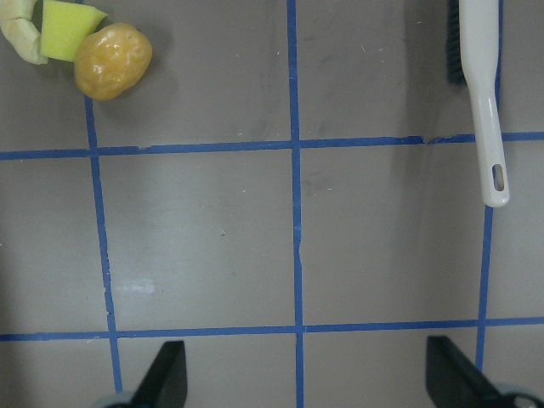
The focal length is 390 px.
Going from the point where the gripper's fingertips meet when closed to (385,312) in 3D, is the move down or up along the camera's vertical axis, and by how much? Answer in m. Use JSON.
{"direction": "down", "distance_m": 0.082}

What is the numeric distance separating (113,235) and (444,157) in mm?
419

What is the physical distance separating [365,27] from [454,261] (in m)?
0.306

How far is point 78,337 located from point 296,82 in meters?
0.432

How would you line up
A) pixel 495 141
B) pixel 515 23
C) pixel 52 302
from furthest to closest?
pixel 52 302 → pixel 515 23 → pixel 495 141

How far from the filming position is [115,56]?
40.9cm

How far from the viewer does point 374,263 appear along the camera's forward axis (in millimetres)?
502

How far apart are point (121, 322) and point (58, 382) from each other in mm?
129

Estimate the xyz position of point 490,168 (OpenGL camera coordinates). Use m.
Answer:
(0.219, 0.037, -0.395)

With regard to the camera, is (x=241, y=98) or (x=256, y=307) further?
(x=256, y=307)

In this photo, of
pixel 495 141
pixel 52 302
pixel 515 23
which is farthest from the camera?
pixel 52 302

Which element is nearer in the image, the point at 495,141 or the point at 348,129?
the point at 495,141

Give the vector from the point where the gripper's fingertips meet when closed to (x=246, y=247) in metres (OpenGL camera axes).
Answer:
(-0.045, 0.004, -0.338)

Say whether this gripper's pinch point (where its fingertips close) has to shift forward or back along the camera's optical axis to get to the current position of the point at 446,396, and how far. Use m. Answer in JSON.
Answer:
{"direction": "back", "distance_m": 0.033}

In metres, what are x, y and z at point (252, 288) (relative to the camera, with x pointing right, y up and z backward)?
(-0.026, -0.107, -0.508)

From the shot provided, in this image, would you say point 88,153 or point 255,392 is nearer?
point 88,153

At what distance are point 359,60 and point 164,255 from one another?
0.334 metres

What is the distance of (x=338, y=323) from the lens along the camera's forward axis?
0.517 metres

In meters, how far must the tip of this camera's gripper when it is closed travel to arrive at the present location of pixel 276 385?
0.417

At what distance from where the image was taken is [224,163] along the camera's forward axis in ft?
1.574

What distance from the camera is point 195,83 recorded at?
0.463 meters

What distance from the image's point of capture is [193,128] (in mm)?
472

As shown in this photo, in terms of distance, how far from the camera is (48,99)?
1.533 ft

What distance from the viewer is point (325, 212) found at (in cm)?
49.0

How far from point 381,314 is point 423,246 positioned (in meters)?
0.104

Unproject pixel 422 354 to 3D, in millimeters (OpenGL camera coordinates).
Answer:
(199, -198, -525)

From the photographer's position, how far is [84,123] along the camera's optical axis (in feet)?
1.548
